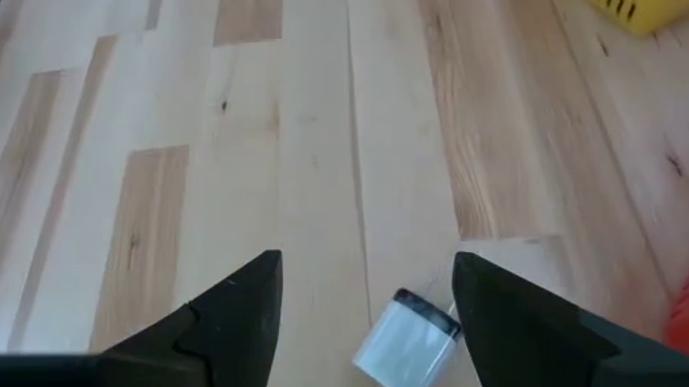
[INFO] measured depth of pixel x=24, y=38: 0.31 meters
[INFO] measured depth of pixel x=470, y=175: 0.21 meters
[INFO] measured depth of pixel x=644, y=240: 0.19 meters
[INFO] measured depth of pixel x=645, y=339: 0.07 meters
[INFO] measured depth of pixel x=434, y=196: 0.21 meters
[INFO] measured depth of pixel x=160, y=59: 0.28 meters
